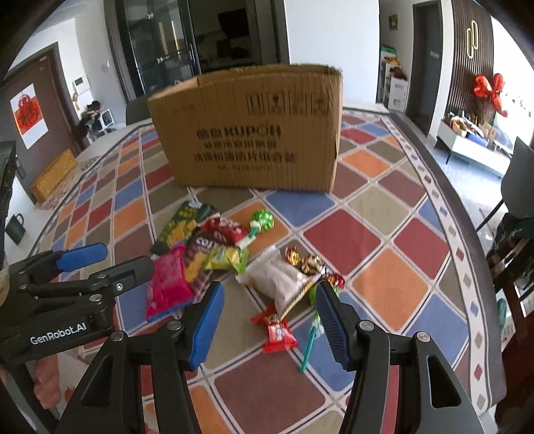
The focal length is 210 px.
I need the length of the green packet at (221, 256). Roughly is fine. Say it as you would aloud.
Four centimetres
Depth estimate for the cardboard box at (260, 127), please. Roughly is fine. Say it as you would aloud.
Twenty centimetres
